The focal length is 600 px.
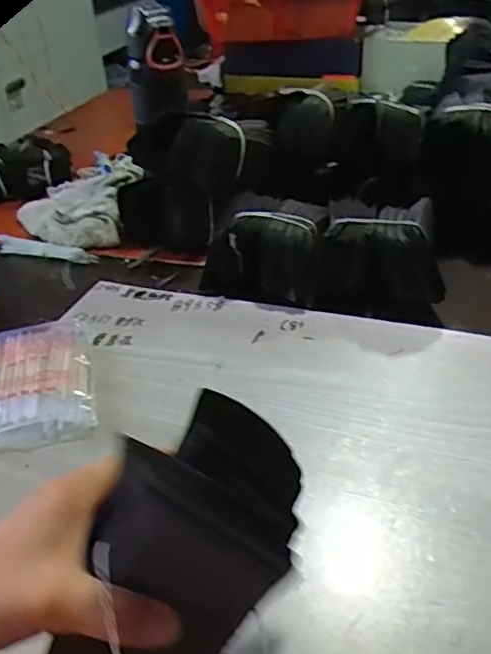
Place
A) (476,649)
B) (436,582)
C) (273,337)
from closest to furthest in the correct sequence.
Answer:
(476,649)
(436,582)
(273,337)

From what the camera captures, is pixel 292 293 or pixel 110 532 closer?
pixel 110 532

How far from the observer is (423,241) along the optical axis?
0.642 metres

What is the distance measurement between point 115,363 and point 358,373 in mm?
237

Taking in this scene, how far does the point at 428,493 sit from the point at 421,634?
0.114 metres

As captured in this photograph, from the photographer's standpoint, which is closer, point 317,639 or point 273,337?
point 317,639

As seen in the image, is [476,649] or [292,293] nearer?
[476,649]

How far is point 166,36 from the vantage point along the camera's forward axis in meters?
0.782

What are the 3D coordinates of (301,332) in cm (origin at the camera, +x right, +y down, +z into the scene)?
(5.8, 0.6, 62.8)

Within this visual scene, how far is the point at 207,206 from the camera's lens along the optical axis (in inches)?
29.12

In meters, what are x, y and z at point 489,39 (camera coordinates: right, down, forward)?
(0.406, -0.477, 1.027)

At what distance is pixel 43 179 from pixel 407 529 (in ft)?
2.495

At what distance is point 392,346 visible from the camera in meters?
0.603

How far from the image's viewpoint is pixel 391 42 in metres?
1.467

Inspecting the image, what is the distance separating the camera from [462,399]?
53.8 cm

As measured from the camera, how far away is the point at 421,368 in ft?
1.900

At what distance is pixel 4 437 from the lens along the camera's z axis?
506mm

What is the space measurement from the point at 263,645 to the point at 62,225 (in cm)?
60.3

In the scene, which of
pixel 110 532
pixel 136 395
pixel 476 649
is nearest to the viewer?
pixel 110 532

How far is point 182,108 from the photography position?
816mm

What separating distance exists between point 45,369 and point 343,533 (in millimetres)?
310

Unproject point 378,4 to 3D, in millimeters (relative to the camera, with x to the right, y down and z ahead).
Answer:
(419, -1013, 1955)

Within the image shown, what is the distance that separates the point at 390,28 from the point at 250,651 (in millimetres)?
1490
